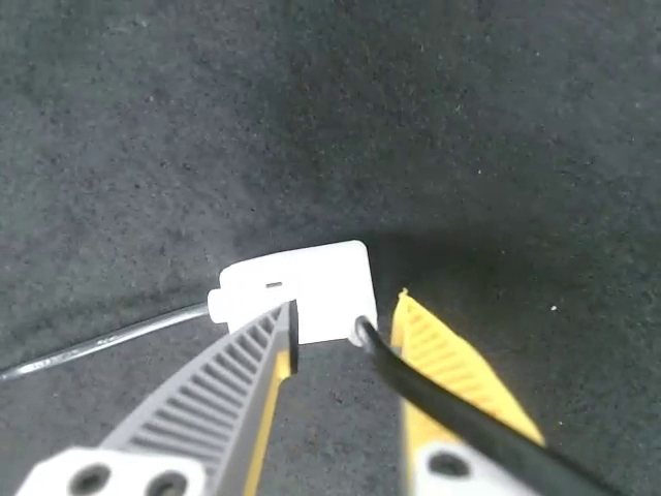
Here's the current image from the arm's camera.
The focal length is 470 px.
Compute the depth of the point at (x=174, y=176) in camera coordinates. Roughly 174 mm.
Camera-to-point at (x=247, y=204) range? Roughly 171 mm.
How far away from the viewer does the point at (x=451, y=164) sit? Roughly 161 mm.
